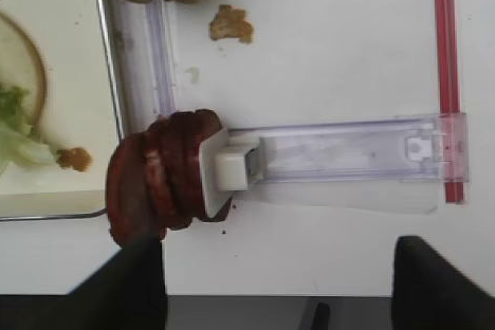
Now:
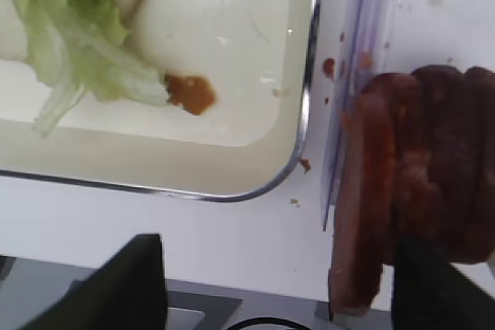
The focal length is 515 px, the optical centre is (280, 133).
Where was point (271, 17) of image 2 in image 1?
[111, 106]
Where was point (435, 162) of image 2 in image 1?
[161, 155]
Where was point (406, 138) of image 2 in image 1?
[147, 145]
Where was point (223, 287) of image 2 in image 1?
hidden
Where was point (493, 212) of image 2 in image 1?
[195, 176]
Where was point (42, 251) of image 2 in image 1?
[7, 285]
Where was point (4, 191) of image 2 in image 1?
out of view
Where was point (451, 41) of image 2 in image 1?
[210, 102]
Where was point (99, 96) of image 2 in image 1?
[16, 164]
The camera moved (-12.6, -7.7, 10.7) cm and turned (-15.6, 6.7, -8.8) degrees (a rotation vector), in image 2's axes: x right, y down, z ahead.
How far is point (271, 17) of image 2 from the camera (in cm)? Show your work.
Same point in image 1: (111, 106)
Lens distortion: small
Corrected for the turn = (111, 106) rotated by (15.6, -6.7, 8.8) degrees = (46, -79)
Parallax in x = 46 - 271 = -225 px
Pixels from centre = 46 - 280 = -234 px
Depth = (focal length * move right - pixels from centre * move ahead) / parallax = (515 * (-12.6) - (-234) * 10.7) / (-225) = (-6489 - (-2503.8)) / (-225) = -3985.2 / (-225) = 17.7 cm
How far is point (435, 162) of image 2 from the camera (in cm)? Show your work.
Same point in image 1: (161, 155)
Lens distortion: small
Corrected for the turn = (161, 155) rotated by (15.6, -6.7, 8.8) degrees = (100, -14)
Parallax in x = 100 - 435 = -335 px
Pixels from centre = 100 - 280 = -180 px
Depth = (focal length * move right - pixels from centre * move ahead) / parallax = (515 * (-12.6) - (-180) * 10.7) / (-335) = (-6489 - (-1926)) / (-335) = -4563 / (-335) = 13.6 cm
